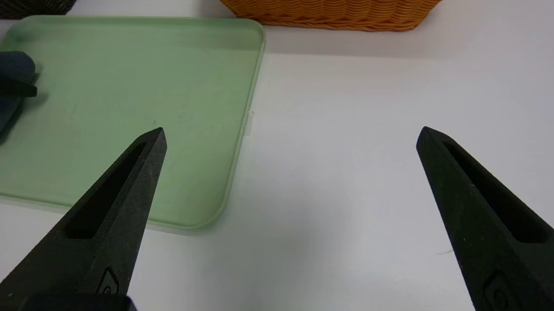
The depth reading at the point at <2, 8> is 455 millimetres.
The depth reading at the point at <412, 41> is 384 millimetres.
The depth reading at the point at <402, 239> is 287 millimetres.
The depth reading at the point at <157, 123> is 366 millimetres.
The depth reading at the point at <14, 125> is 388 millimetres.
